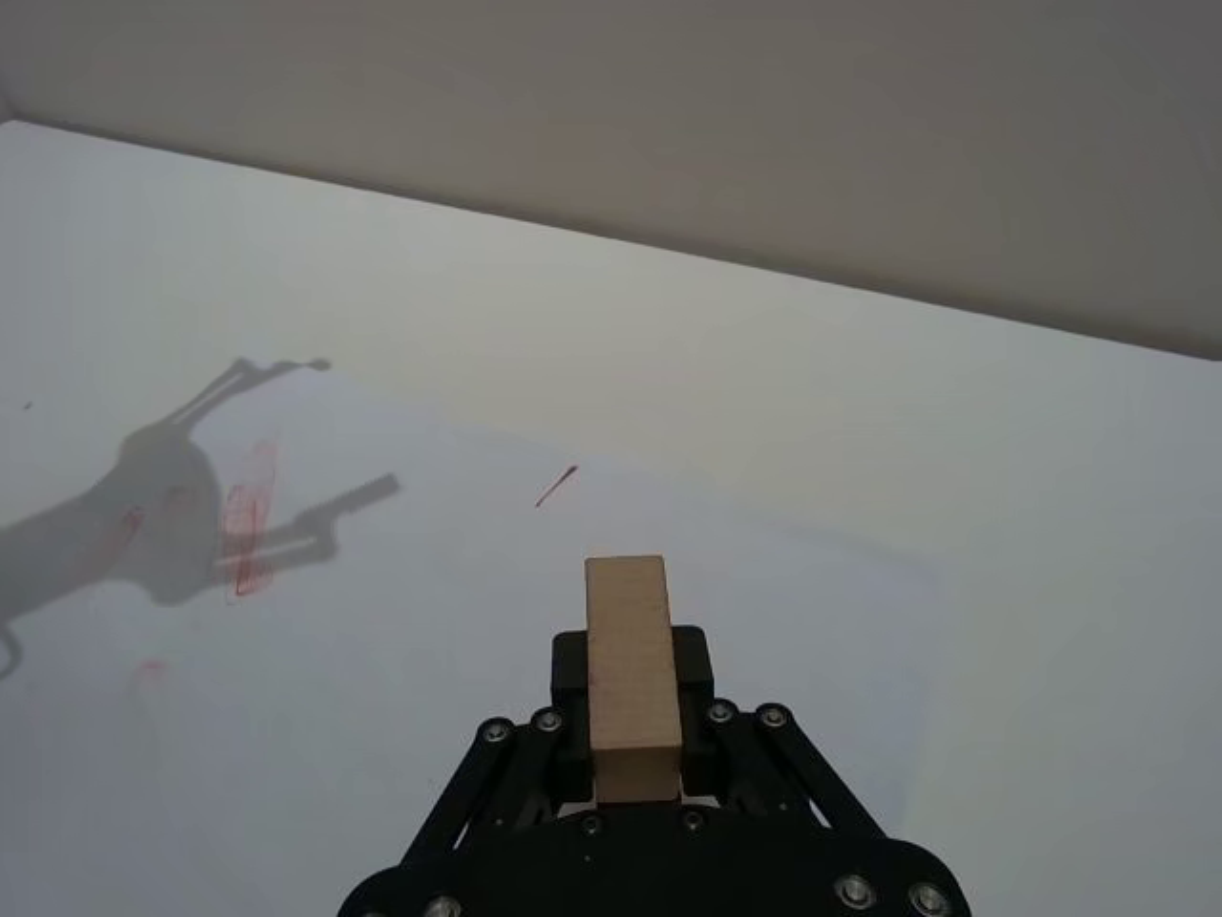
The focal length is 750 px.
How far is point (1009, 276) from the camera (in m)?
0.294
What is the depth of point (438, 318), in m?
0.336
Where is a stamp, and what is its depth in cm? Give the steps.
Pixel: (631, 660)
Edges: (586, 682), (676, 677)
Span in pixels = sqrt((676 - 586)^2 + (682 - 677)^2) = 90 px
True span ≈ 1.8 cm
Depth = focal length * true span / span in pixels = 750 * 1.8 / 90 = 15.0 cm
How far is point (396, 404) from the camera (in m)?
0.305
